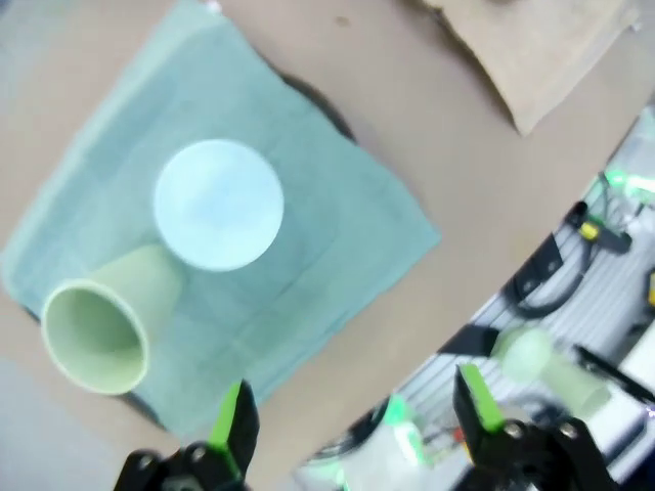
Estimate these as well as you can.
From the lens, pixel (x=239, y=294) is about 38.3 centimetres away.
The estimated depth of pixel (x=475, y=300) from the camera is 43.2 centimetres.
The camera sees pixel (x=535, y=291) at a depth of 61.1 centimetres.
